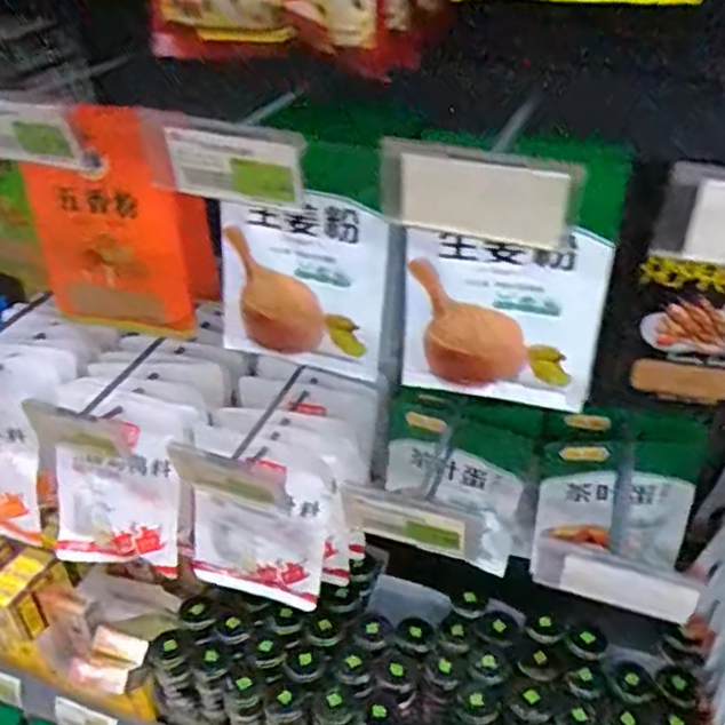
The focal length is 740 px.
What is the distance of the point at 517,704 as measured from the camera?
0.686 meters

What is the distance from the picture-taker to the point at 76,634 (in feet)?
2.458

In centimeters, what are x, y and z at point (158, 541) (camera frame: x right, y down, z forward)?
(-18.7, 16.4, 68.0)

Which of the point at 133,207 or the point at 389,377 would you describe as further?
the point at 389,377

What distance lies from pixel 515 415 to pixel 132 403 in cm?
33.7

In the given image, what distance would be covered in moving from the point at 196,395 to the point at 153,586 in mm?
277

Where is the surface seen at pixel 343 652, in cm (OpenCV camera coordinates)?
(-1.9, 28.5, 73.1)

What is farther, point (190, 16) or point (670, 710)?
point (670, 710)

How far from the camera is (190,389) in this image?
699 millimetres

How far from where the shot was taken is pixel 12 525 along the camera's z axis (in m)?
0.716

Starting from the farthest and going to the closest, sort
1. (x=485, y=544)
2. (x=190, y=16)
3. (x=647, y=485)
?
(x=485, y=544) > (x=647, y=485) > (x=190, y=16)

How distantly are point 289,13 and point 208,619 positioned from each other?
0.585 metres

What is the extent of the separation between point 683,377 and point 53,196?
0.449m

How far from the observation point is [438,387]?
55.3cm

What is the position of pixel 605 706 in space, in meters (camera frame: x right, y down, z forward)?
(0.227, 0.321, 0.695)

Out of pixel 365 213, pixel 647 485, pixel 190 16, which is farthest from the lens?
pixel 647 485

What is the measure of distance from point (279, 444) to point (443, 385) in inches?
6.37

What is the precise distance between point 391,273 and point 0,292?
437 mm

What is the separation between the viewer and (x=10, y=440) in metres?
0.681

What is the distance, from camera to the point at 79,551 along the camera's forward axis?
705 mm

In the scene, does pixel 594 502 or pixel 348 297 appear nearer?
pixel 348 297

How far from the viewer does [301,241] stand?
0.535 m

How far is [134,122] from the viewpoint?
47.6 centimetres
